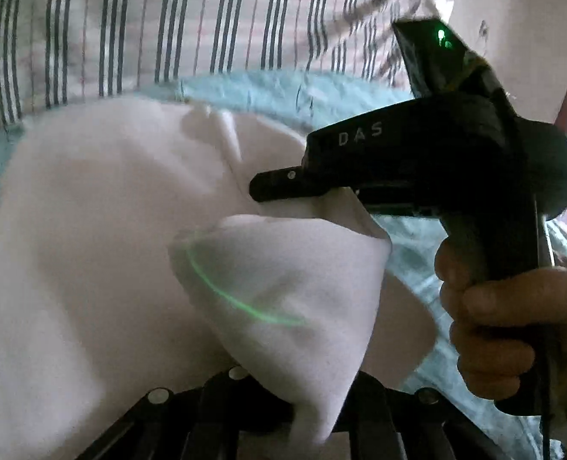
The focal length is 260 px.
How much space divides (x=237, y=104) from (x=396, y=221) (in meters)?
0.226

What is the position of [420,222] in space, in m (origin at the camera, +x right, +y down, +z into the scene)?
(0.124, -0.009, 0.219)

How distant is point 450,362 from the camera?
12.5cm

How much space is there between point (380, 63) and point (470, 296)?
549 mm

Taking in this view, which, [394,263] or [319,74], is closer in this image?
[394,263]

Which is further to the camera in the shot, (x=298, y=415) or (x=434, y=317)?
(x=434, y=317)

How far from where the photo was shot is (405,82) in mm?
506

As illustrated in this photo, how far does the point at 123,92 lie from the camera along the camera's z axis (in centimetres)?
27.9

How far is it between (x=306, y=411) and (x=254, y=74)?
0.402 meters

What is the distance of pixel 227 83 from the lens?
31.4 cm

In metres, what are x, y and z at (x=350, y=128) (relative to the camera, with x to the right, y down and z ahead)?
(0.028, -0.045, 0.107)

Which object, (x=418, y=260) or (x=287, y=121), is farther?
(x=287, y=121)

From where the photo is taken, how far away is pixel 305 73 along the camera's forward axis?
383 mm

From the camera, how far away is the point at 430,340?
0.137 m

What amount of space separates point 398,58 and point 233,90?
0.411m

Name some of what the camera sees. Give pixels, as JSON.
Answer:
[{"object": "large white garment", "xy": [96, 242]}]

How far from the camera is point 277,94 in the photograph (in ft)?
1.083

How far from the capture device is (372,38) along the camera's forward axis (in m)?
0.415
